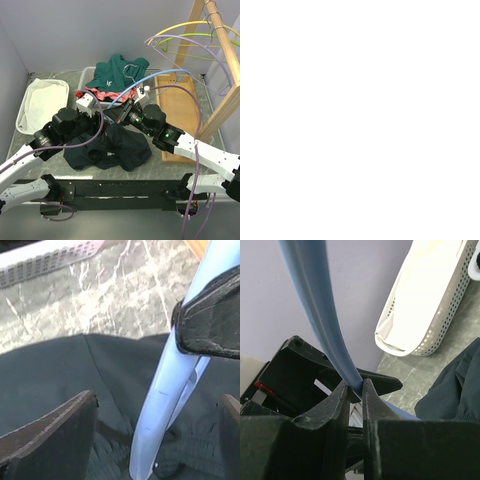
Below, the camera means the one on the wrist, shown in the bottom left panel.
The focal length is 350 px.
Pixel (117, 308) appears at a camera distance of 18.4 inches.
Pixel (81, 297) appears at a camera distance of 18.3 inches.
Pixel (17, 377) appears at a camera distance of 14.3 inches.
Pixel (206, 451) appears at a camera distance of 13.8 inches.
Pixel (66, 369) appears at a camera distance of 14.4 inches.
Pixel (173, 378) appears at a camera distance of 4.2 inches.
